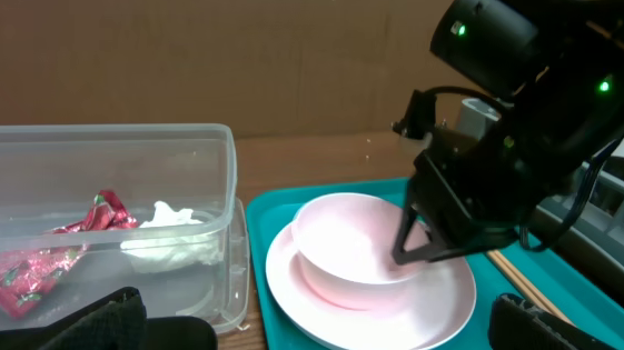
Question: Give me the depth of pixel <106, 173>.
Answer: Maybe 15.2 inches.

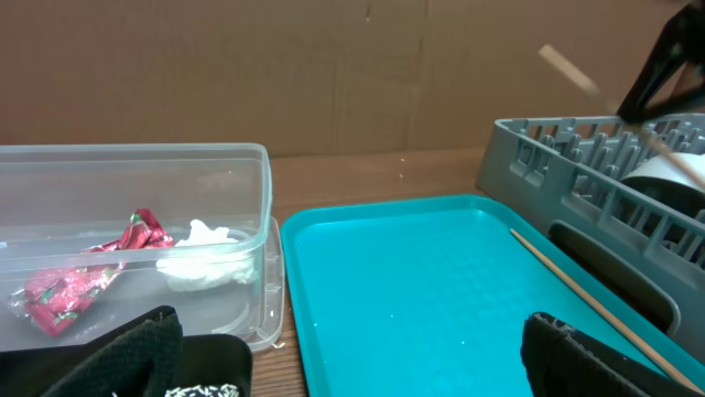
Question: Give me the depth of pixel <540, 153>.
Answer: Maybe 18.5 inches.

